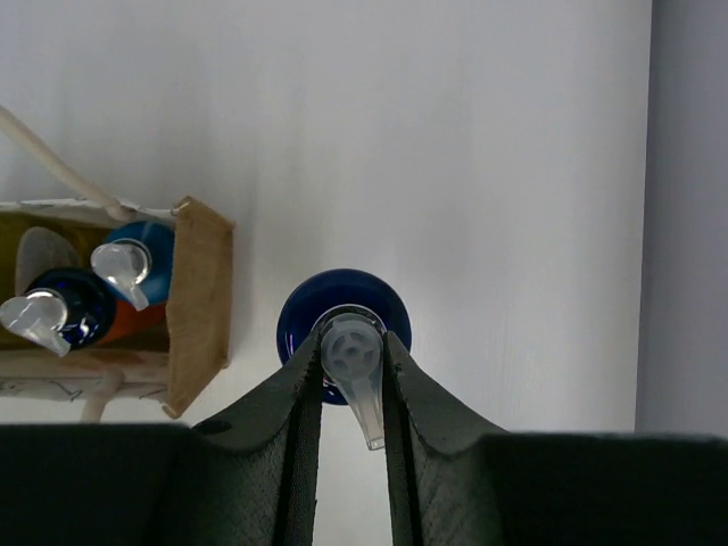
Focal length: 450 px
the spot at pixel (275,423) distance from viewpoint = 8 cm.
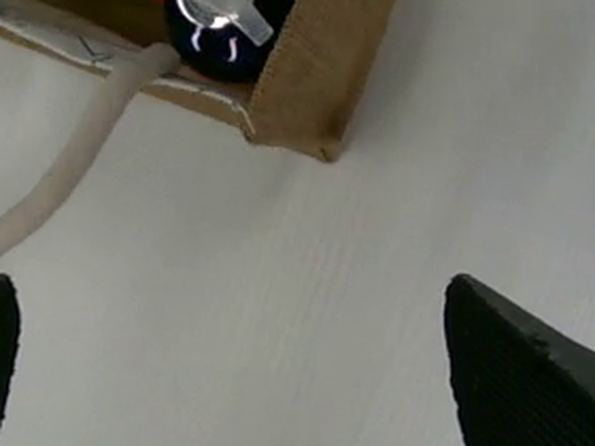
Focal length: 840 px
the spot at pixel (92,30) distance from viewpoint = 31 cm.
